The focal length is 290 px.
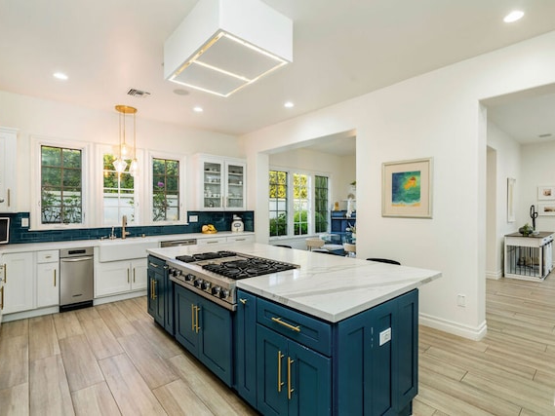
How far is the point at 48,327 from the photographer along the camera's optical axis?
3.50 m

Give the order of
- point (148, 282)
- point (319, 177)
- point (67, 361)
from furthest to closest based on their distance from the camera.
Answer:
point (319, 177), point (148, 282), point (67, 361)

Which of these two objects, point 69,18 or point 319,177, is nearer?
point 69,18

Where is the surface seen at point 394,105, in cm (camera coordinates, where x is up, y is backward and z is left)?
(127, -358, -146)

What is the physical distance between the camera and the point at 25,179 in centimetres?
413

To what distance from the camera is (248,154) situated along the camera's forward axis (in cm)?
614

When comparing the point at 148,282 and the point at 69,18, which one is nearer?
the point at 69,18

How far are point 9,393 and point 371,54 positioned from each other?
418 centimetres

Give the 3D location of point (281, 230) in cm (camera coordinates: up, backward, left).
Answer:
(-54, -701, -11)

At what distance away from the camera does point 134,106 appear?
450cm

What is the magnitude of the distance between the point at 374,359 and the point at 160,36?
9.86 ft

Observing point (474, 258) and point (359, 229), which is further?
point (359, 229)

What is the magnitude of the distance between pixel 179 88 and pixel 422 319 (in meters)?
4.08

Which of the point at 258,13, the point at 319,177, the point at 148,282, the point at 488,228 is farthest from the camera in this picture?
the point at 319,177

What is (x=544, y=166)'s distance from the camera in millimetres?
6426

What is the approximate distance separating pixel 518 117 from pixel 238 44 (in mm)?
5012

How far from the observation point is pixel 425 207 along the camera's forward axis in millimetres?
3298

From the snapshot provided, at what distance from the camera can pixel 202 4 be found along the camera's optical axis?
2.11 metres

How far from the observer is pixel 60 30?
2600 millimetres

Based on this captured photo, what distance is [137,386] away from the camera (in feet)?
7.65

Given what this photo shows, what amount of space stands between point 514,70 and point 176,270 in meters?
3.68

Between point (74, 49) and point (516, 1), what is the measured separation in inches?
149

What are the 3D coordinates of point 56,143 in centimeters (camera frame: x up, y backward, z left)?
(92, -432, 314)
